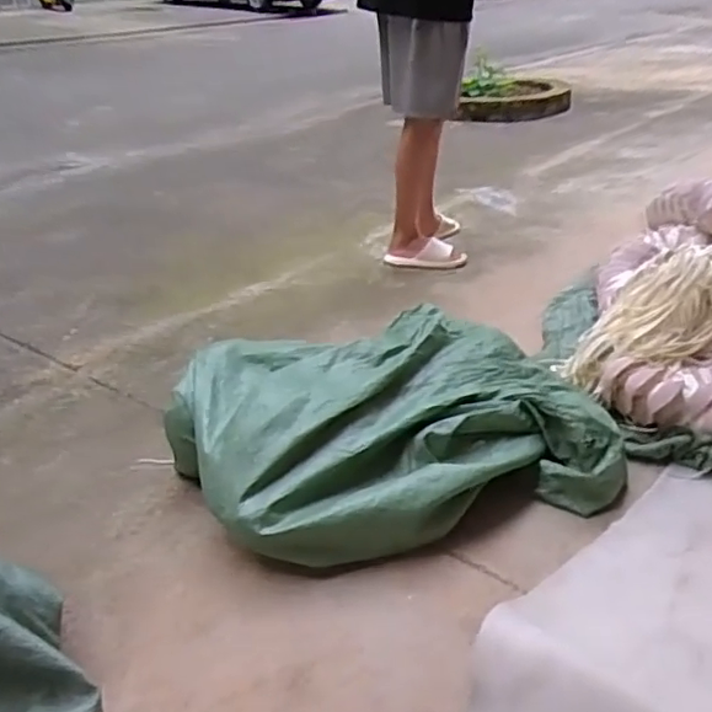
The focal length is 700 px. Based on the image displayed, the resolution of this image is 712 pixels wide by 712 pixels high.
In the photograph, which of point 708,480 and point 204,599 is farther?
point 708,480

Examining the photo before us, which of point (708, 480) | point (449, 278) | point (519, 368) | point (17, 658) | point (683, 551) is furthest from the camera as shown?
point (449, 278)

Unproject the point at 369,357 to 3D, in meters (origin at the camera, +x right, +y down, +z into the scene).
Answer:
(0.027, 0.003, 1.394)

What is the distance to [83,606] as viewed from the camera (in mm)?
1120

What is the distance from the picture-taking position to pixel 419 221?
266.5cm

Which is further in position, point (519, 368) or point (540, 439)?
point (519, 368)

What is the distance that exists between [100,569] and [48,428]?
1.784 feet

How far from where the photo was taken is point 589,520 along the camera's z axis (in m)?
1.273

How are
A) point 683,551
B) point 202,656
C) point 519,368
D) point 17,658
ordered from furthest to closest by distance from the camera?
point 519,368 > point 683,551 > point 202,656 > point 17,658

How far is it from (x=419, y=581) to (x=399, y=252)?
1.618m

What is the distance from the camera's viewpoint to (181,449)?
134.4cm

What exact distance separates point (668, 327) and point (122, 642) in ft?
4.022

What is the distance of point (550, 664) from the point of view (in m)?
0.954

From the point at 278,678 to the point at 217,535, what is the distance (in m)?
0.335

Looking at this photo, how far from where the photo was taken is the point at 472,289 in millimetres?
2391

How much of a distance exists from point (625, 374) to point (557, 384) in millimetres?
140

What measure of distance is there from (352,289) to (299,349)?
3.075 feet

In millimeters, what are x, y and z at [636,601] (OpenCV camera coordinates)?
(448, 393, 1111)

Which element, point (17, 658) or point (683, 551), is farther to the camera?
point (683, 551)

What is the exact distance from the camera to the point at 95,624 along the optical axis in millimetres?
1087

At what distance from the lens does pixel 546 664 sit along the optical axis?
95.4cm

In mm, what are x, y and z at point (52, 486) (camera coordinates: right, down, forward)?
(-624, 268, 1406)

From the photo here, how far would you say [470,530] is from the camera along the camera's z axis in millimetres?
1254
